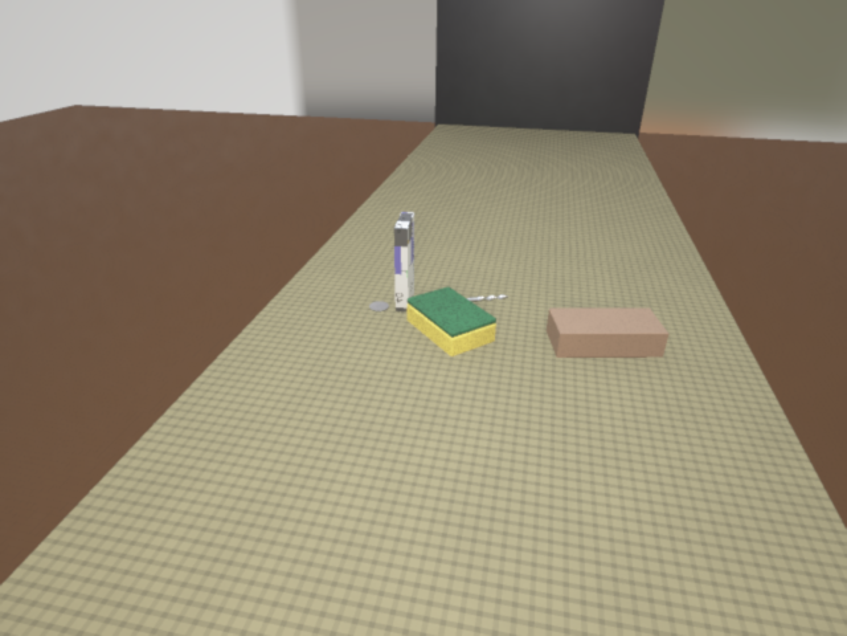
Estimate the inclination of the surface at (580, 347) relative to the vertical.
Roughly 0°
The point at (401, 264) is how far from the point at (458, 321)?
Roughly 4 in
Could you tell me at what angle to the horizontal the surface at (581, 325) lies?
Roughly 0°
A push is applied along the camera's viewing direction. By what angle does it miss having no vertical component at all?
Roughly 30°
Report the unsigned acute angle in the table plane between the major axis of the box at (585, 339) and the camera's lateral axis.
Roughly 1°
